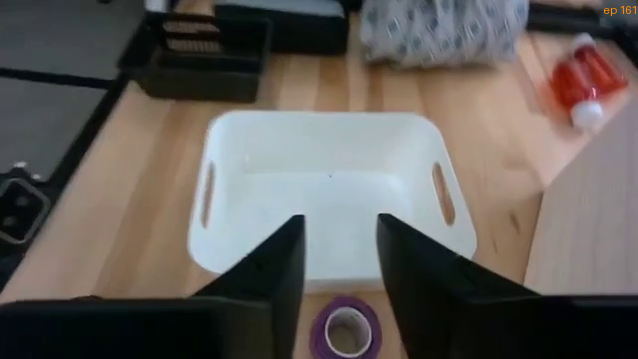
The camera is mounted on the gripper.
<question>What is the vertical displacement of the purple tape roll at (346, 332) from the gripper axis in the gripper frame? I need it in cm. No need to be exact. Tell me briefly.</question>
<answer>Looks like 14 centimetres down.</answer>
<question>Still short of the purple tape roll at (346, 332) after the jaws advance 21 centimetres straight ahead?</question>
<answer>Nope.</answer>
